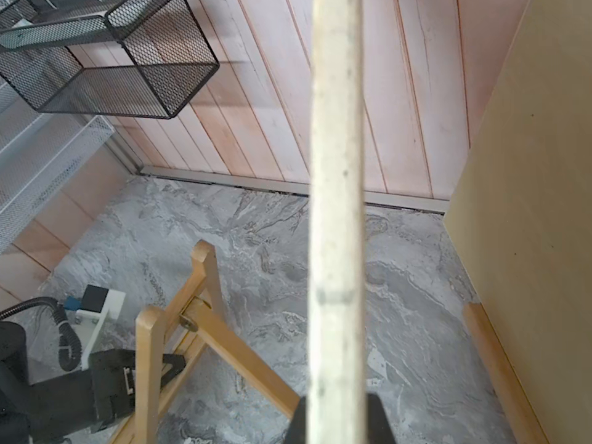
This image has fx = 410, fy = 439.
Work out how far the spot at pixel (166, 430) is from the camera's viewpoint.
(A) 22.9 inches (B) 11.3 inches
A
Please identify which of the spot at pixel (83, 226) and the spot at pixel (166, 10) is nearest the camera.
(A) the spot at pixel (166, 10) (B) the spot at pixel (83, 226)
A
Give me the depth of the spot at pixel (269, 129).
(A) 45.1 inches (B) 17.0 inches (C) 27.7 inches
C
What's the straight distance from the spot at pixel (549, 167) over to the spot at pixel (166, 10)?
(A) 20.9 inches (B) 33.3 inches
A
The spot at pixel (185, 32) or the spot at pixel (549, 167): which one is nearer the camera?
(A) the spot at pixel (549, 167) (B) the spot at pixel (185, 32)
A
If I drew a straight line from the spot at pixel (166, 430) to the spot at pixel (191, 93), how long would it be?
(A) 26.6 inches (B) 16.1 inches
B
What is the distance between the camera and the spot at pixel (191, 93)?
(A) 10.8 inches (B) 42.9 inches (C) 21.6 inches (D) 85.5 inches
C
How much distance lies between the spot at pixel (83, 226) and the spot at pixel (269, 129), point to point?
(A) 34.3 inches (B) 19.1 inches
B
